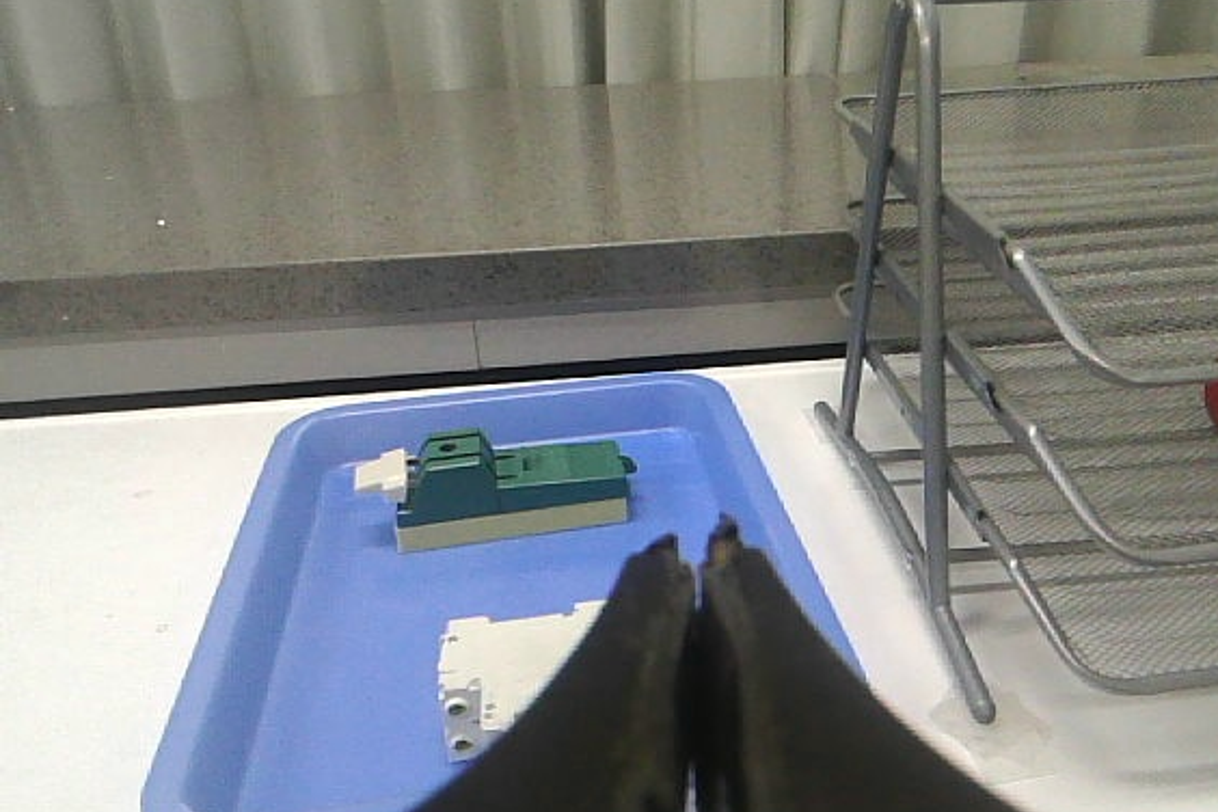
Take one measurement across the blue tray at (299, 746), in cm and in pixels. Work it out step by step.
Actual size ≈ 27.7 cm
Opposite edges: (183, 678), (767, 478)
Apparent size = sqrt((767 - 183)^2 + (678 - 478)^2) = 617 px
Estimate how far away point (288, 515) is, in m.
0.548
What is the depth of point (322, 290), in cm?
68.8
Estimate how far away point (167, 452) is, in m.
0.651
